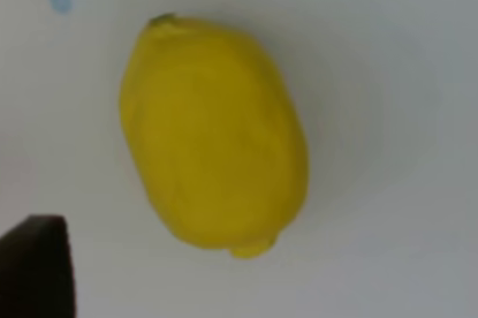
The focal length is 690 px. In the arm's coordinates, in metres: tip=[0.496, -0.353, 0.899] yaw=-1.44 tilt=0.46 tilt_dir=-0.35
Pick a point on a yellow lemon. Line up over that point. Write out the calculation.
Yellow lemon: at (213, 135)
Where the gripper would land: (234, 170)
Error right in the picture ≈ -0.007 m
Error up in the picture ≈ 0.011 m
Picture right, in the arm's axes = (cos(yaw), sin(yaw)) = (cos(-1.44), sin(-1.44)) = (0.130, -0.991)
Picture up, in the arm's axes = (-sin(yaw), cos(yaw)) = (0.991, 0.130)
Move = error right * picture right + error up * picture up = -0.007 * (0.130, -0.991) + 0.011 * (0.991, 0.130) = (0.010, 0.008) m
Goal = tip + move = (0.496, -0.353) + (0.010, 0.008) = (0.506, -0.345) m
Distance to move = sqrt(0.010^2 + 0.008^2) = 0.013 m
Lined up to begin with (within 0.02 m)? 0.013 < 0.02, so yes
